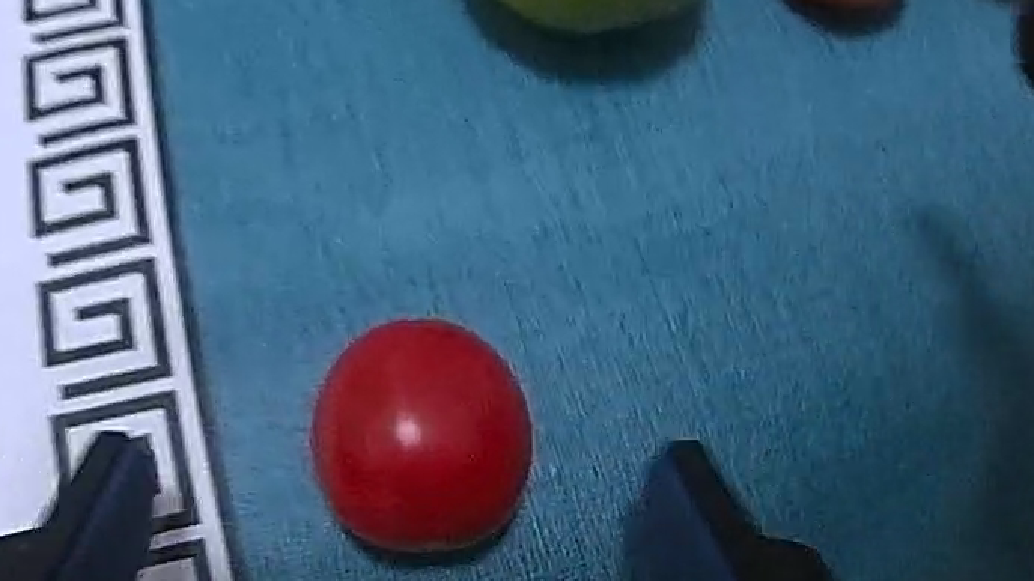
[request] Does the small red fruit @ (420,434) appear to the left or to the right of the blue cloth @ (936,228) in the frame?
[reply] Left
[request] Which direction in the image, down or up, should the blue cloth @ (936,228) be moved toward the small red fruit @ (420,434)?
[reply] Down
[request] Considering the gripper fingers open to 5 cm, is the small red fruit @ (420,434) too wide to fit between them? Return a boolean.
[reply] False
